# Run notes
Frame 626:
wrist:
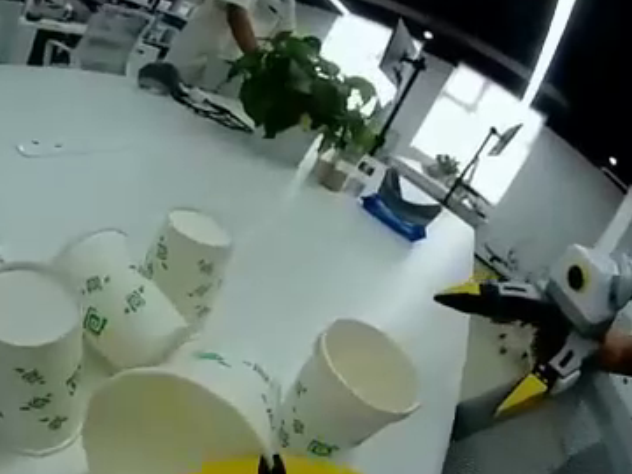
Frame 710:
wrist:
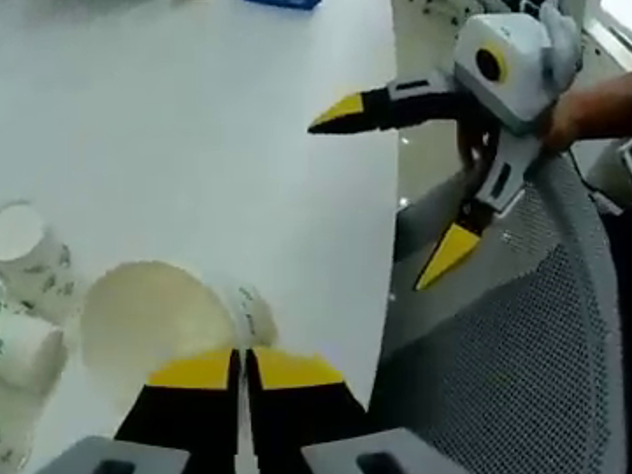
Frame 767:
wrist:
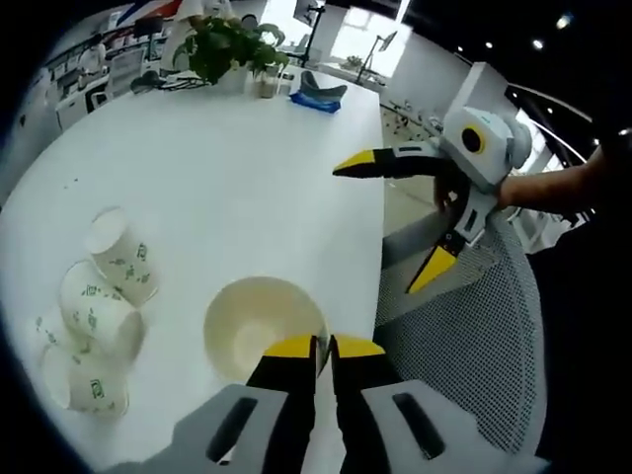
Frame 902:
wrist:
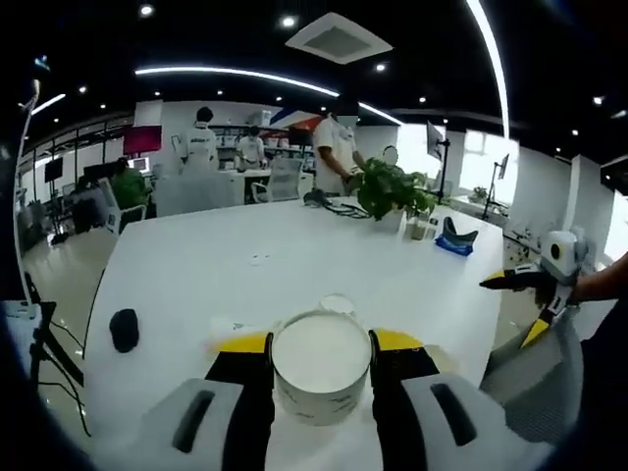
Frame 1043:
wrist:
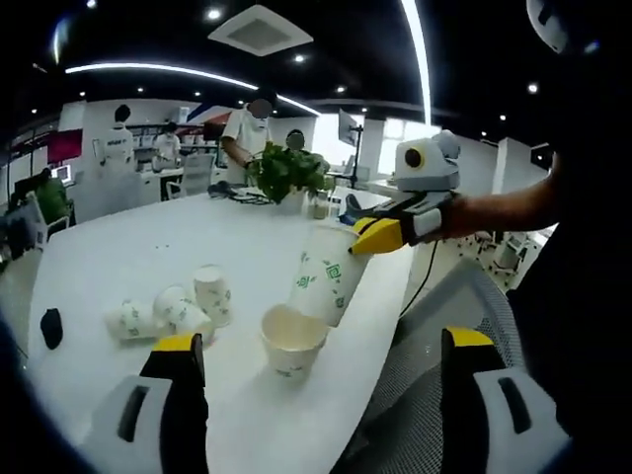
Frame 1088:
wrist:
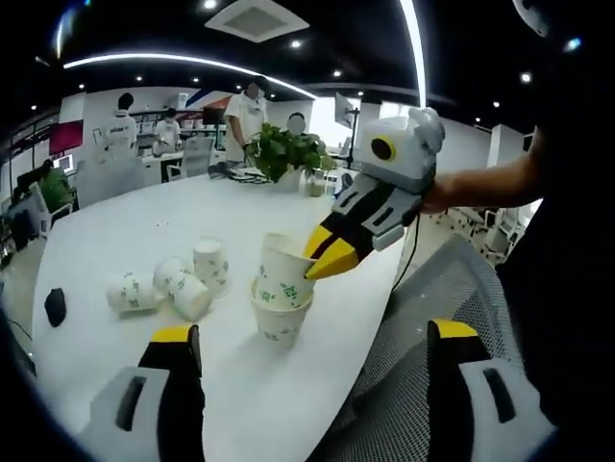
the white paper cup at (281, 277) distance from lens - 18.2 centimeters
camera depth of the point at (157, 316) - 22.9 centimeters
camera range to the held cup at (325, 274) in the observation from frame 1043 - 17.7 centimeters
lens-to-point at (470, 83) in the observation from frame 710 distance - 23.5 centimeters
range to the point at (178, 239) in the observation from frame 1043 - 53.9 centimeters
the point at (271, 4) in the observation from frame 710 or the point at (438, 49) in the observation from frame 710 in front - the point at (271, 4) in the observation from frame 710
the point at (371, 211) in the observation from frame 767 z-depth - 35.1 centimeters
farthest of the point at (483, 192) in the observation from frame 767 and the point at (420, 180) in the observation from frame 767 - the point at (420, 180) in the observation from frame 767
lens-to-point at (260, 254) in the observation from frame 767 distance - 23.8 centimeters
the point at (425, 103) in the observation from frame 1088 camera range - 379.0 centimeters
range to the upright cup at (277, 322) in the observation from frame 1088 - 20.2 centimeters
